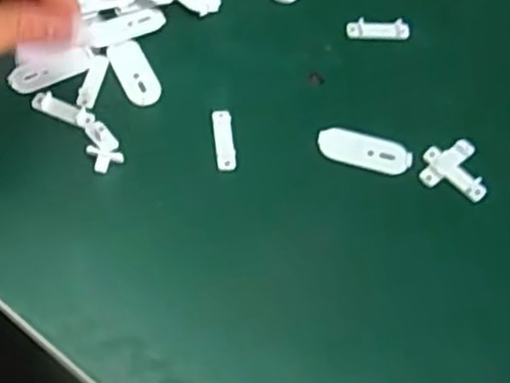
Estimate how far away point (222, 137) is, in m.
0.384
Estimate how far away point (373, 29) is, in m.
0.423
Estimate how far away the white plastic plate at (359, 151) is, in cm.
38.2
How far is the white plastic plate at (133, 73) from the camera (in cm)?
40.4
